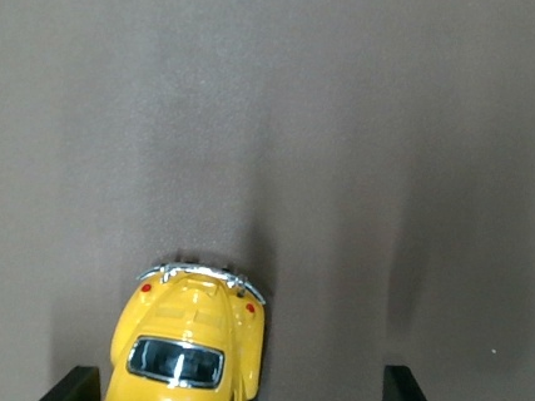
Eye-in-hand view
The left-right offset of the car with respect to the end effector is 1.3 cm to the left.
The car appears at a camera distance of 12.7 cm.
